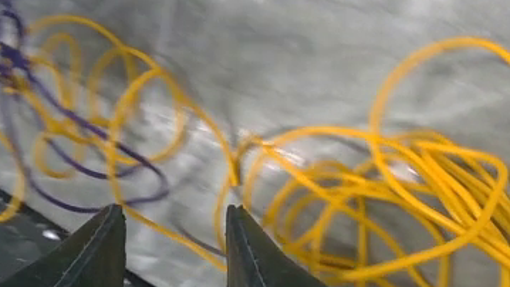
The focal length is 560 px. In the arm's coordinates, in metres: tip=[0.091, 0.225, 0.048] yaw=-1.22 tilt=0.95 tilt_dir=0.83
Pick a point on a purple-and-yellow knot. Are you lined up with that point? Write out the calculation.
Purple-and-yellow knot: pixel (13, 71)
Where the gripper would land, going straight down: (246, 198)
Offset right in the picture ≈ -0.109 m
Offset up in the picture ≈ 0.045 m
Picture right, in the arm's axes = (cos(yaw), sin(yaw)) = (cos(-1.22), sin(-1.22)) = (0.344, -0.939)
Picture up, in the arm's axes = (-sin(yaw), cos(yaw)) = (0.939, 0.344)
Move = offset right * picture right + offset up * picture up = -0.109 * (0.344, -0.939) + 0.045 * (0.939, 0.344) = (0.005, 0.118) m
Target = tip + move = (0.091, 0.225) + (0.005, 0.118) = (0.096, 0.343) m
Length of the move = sqrt(0.005^2 + 0.118^2) = 0.118 m
Lined up (within 0.02 m)? 0.118 >= 0.02, so no
